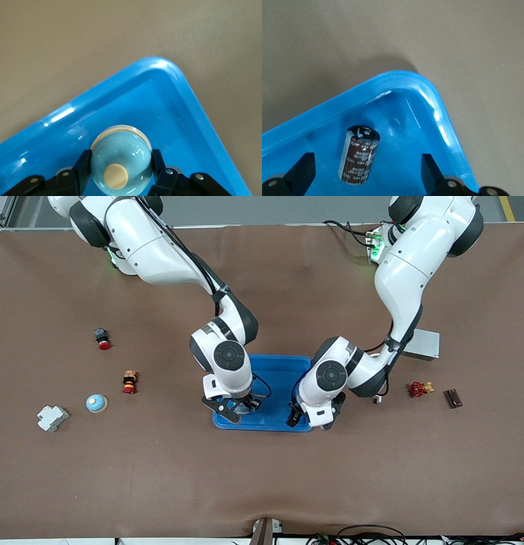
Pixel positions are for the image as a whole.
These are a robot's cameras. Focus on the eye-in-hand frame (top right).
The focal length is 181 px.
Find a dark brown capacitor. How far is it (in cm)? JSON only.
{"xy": [358, 155], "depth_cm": 15.1}
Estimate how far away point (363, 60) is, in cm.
16.1
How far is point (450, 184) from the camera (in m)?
0.10
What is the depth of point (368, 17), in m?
0.15
